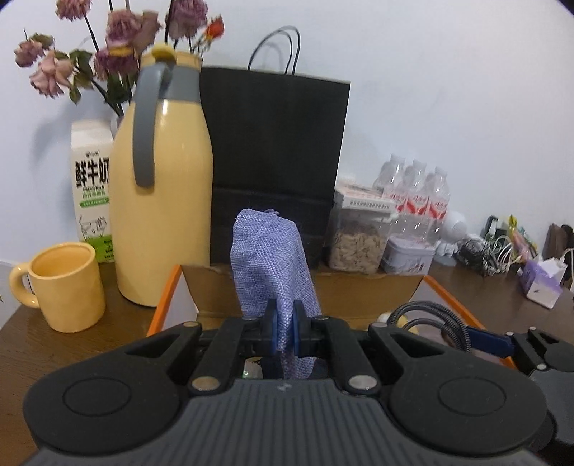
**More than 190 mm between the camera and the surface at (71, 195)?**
yes

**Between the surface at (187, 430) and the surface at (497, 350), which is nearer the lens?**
the surface at (187, 430)

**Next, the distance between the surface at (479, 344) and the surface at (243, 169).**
about 391 mm

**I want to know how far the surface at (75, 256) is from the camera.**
about 268 mm

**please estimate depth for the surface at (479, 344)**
about 170 mm

